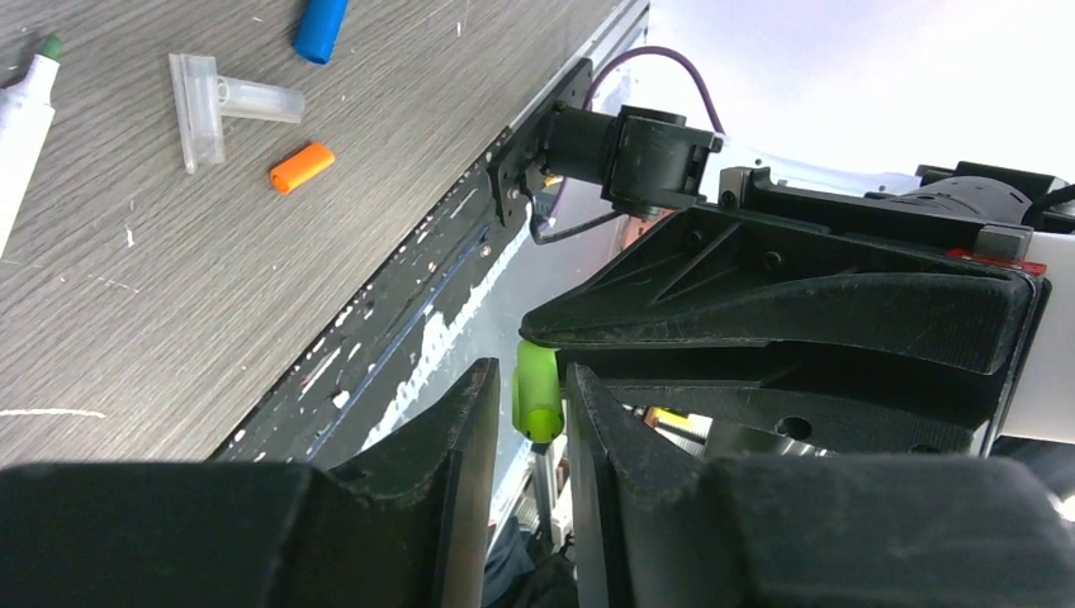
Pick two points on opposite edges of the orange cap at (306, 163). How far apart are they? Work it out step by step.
Actual size: about 3.3 cm
Endpoints: (273, 185), (328, 149)
Size in pixels = sqrt((328 - 273)^2 + (185 - 149)^2) = 66 px
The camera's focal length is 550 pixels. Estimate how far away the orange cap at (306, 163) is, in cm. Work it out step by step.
Depth = focal length * actual size / size in pixels = 550 * 3.3 / 66 = 27.5 cm
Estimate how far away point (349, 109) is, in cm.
28.3
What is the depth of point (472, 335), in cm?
50.3
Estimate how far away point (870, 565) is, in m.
0.03
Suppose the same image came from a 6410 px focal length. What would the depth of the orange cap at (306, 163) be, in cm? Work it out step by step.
Depth = focal length * actual size / size in pixels = 6410 * 3.3 / 66 = 320.5 cm
